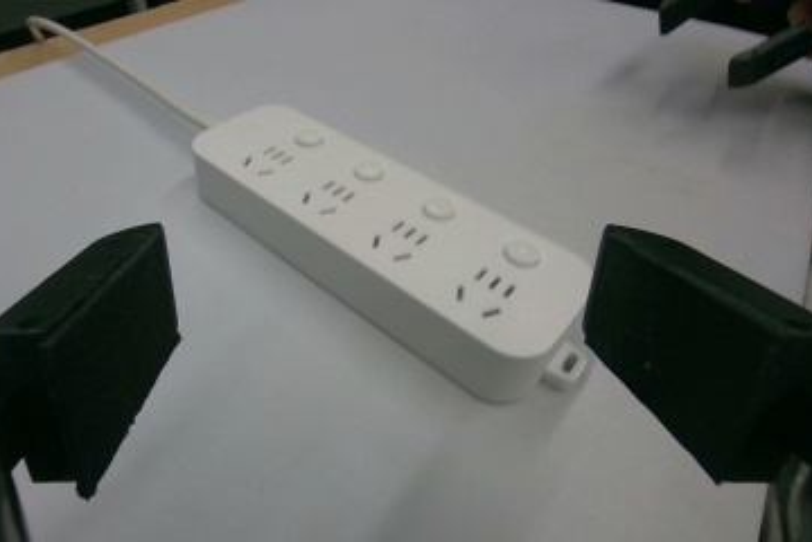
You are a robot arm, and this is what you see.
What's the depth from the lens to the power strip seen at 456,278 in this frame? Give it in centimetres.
20 cm
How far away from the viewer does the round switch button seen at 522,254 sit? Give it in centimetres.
20 cm
